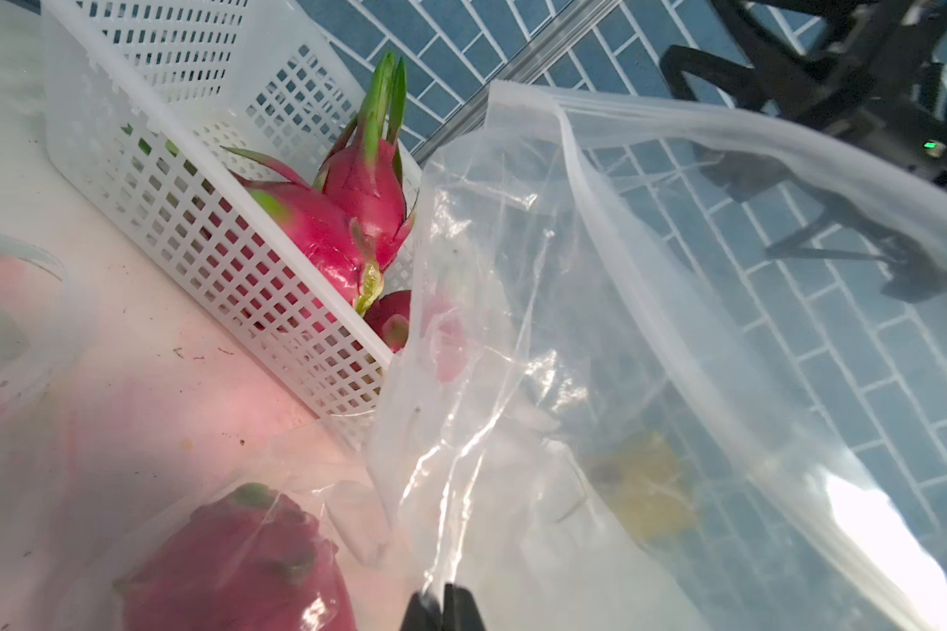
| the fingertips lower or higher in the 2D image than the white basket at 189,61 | Lower |
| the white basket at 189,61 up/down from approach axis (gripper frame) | Up 12 centimetres |
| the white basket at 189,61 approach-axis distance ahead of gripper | 31 centimetres |
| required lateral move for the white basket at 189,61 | Left |
